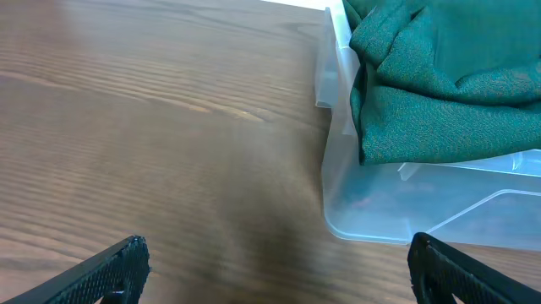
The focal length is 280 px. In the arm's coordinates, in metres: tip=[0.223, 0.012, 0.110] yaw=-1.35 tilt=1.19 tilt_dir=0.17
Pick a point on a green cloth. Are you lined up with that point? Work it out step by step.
Green cloth: pixel (439, 76)
Where the gripper would land if lowered straight down: below the picture
Offset right in the picture ≈ 0.060 m
Offset up in the picture ≈ 0.053 m
Picture right, in the arm's axes = (cos(yaw), sin(yaw)) = (cos(-1.35), sin(-1.35)) = (0.219, -0.976)
Picture up, in the arm's axes = (-sin(yaw), cos(yaw)) = (0.976, 0.219)
Move = offset right × picture right + offset up × picture up = 0.060 × (0.219, -0.976) + 0.053 × (0.976, 0.219) = (0.065, -0.047) m
Target = tip + move = (0.223, 0.012) + (0.065, -0.047) = (0.288, -0.035) m
Length of the move = √(0.065² + (-0.047)²) = 0.080 m
Lined up (within 0.02 m)? 0.080 ≥ 0.02, so no
